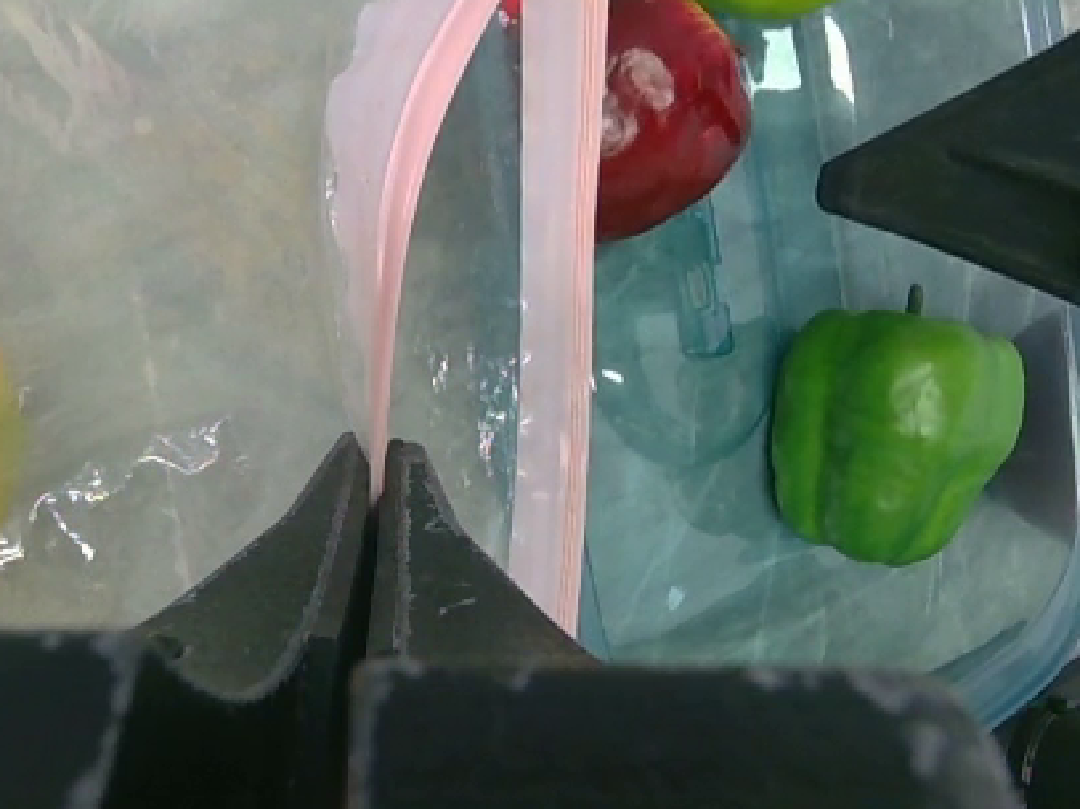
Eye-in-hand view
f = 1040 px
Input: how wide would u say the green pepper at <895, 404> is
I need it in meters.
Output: Roughly 0.079 metres.
